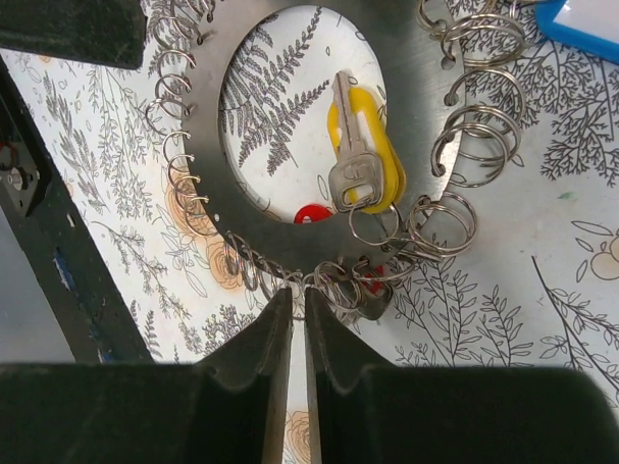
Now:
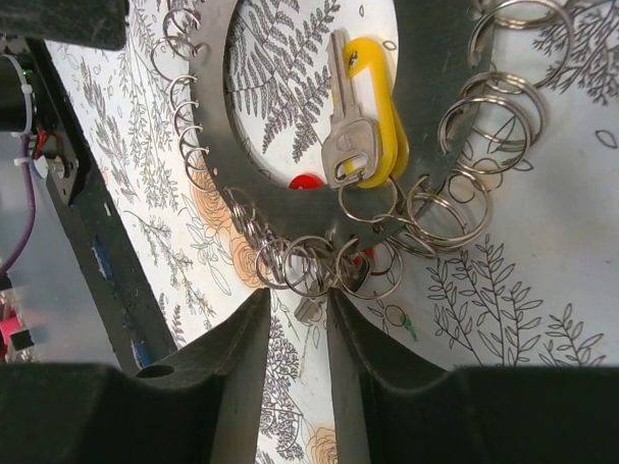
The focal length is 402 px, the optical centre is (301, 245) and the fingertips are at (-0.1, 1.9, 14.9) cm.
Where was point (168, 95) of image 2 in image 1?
[143, 112]
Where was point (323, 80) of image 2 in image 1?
[295, 105]
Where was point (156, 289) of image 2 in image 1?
[127, 296]
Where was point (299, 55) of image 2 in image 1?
[273, 83]
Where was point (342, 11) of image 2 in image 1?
[311, 50]
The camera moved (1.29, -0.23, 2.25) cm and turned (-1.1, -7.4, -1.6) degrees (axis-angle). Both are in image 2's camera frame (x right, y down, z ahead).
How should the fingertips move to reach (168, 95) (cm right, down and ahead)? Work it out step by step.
Match in image 1: (143, 112)
Lens distortion: small
Without the rotation = (143, 112) rotated by (1.1, 7.4, 1.6) degrees = (203, 105)
Disparity in x = 203 - 168 = 35 px
Pixels from centre = 203 - 301 = -98 px
Depth = (focal length · move right - pixels from centre · move ahead) / disparity = (402 · 1.29 - (-98) · 2.25) / 35 = (518.58 - (-220.5)) / 35 = 739.08 / 35 = 21.1 cm
Right of the camera = (x - centre x) · depth / focal length = (168 - 301) · 21.1 / 402 = -7.0 cm
Down from the camera = (y - centre y) · depth / focal length = (95 - 245) · 21.1 / 402 = -7.9 cm
From the fingertips = (right, down, depth) - fingertips = (-7.0, -7.9, 21.1) - (-0.1, 1.9, 14.9) = (-6.9, -9.8, 6.2) cm
Between the fingers? no
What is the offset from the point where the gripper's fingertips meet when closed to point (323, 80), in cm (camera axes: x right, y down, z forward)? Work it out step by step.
Match in image 1: (295, 105)
Lens distortion: small
Without the rotation = (295, 105) rotated by (1.1, 7.4, 1.6) degrees = (351, 96)
Disparity in x = 351 - 323 = 28 px
Pixels from centre = 351 - 301 = 50 px
Depth = (focal length · move right - pixels from centre · move ahead) / disparity = (402 · 1.29 - 50 · 2.25) / 28 = (518.58 - 112.5) / 28 = 406.08 / 28 = 14.5 cm
Right of the camera = (x - centre x) · depth / focal length = (323 - 301) · 14.5 / 402 = 0.8 cm
Down from the camera = (y - centre y) · depth / focal length = (80 - 245) · 14.5 / 402 = -6.0 cm
From the fingertips = (right, down, depth) - fingertips = (0.8, -6.0, 14.5) - (-0.1, 1.9, 14.9) = (0.9, -7.9, -0.4) cm
Between the fingers? no
